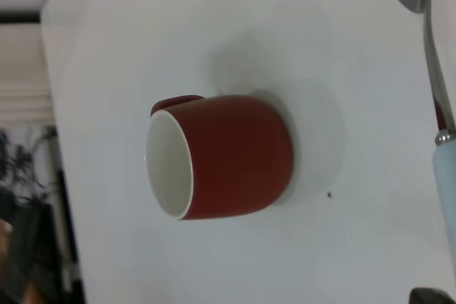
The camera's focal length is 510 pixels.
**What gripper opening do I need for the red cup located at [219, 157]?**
Around 0.113 meters across.

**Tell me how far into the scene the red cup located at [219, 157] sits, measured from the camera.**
Close to 0.341 meters.

